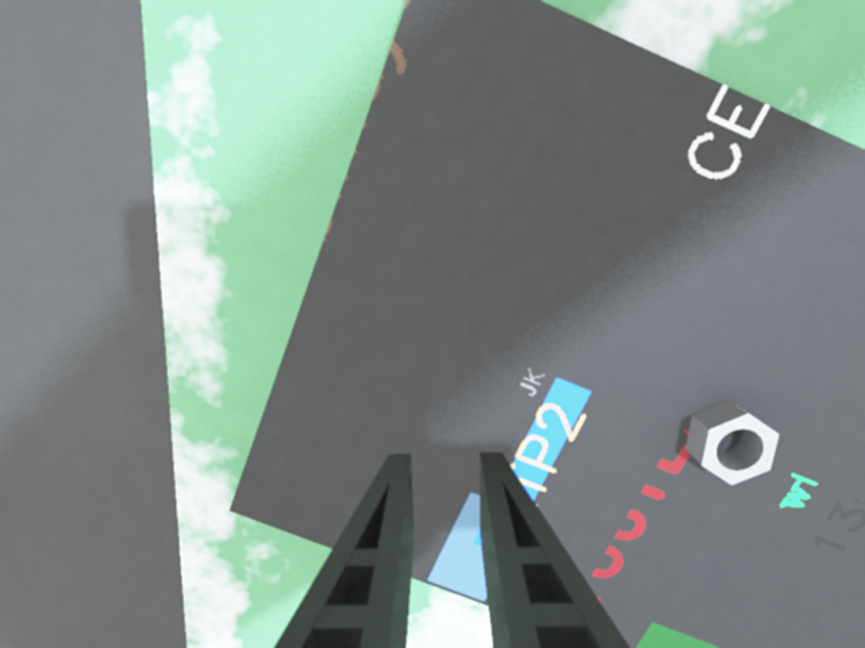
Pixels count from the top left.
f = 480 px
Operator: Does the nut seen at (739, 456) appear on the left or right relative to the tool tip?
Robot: right
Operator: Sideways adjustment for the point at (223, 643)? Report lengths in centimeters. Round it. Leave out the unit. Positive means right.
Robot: -7
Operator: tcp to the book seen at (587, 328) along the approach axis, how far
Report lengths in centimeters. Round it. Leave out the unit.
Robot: 4
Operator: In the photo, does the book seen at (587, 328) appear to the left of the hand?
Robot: No
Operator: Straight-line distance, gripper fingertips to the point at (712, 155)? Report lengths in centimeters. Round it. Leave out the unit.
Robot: 9
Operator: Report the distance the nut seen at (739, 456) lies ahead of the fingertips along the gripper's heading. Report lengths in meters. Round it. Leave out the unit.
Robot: 0.04
